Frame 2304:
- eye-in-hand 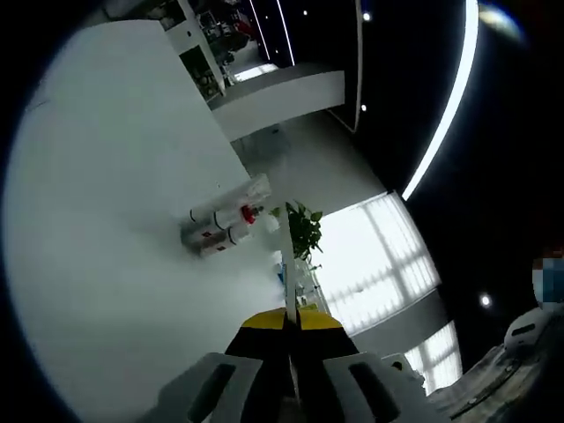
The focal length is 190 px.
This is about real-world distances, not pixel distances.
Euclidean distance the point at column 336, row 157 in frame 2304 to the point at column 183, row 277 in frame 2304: 3.2 m.
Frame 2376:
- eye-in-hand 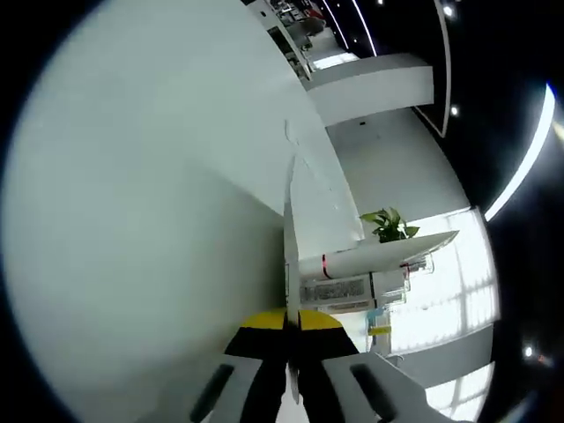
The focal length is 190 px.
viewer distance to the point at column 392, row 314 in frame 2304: 2.1 m.
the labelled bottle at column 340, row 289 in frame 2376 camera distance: 0.2 m.
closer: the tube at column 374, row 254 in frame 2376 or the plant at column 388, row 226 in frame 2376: The tube.
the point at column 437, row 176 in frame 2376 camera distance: 2.1 m.
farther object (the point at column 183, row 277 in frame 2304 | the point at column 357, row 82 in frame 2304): The point at column 357, row 82 in frame 2304.
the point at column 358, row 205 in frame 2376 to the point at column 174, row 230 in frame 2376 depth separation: 2.5 m.
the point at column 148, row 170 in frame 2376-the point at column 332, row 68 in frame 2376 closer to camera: The point at column 148, row 170 in frame 2376.
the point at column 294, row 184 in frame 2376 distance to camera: 0.3 m.
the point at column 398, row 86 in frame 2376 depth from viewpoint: 1.7 m.
